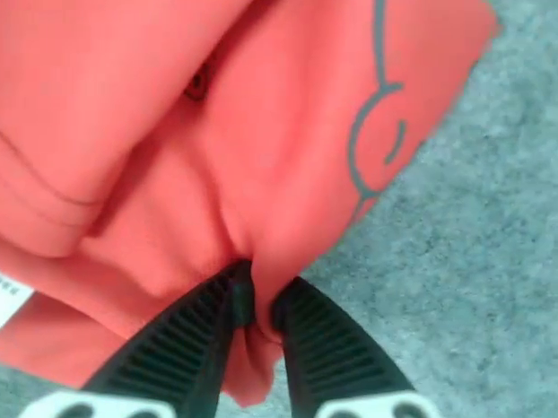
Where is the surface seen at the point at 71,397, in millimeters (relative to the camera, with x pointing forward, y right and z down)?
(72, -37, 33)

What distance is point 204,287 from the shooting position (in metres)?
0.112

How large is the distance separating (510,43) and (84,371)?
0.159 meters

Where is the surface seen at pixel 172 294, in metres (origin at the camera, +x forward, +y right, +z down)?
(0.128, -0.033, 0.027)

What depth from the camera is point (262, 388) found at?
13.0 cm

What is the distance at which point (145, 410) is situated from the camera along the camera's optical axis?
7.2 cm

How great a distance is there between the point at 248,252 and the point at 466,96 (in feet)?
0.250

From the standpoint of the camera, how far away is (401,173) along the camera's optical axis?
0.116 m

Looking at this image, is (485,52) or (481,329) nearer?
(485,52)

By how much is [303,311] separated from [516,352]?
7.7 centimetres

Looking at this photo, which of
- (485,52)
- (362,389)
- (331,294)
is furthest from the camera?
(331,294)

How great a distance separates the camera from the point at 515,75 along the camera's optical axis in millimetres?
108

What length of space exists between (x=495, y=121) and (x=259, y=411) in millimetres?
119

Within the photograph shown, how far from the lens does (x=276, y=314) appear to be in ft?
0.377

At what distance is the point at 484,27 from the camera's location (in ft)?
0.338

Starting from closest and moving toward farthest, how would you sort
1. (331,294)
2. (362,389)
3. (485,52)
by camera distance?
(362,389)
(485,52)
(331,294)

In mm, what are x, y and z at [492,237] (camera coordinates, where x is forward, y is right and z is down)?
(120, 64, 8)

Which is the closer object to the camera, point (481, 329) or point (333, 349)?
point (333, 349)

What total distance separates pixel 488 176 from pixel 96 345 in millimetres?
130

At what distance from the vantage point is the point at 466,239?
12.1 cm

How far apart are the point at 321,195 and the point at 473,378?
0.277 feet

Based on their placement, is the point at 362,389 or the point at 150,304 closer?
the point at 362,389

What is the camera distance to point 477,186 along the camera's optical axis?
11.6 cm
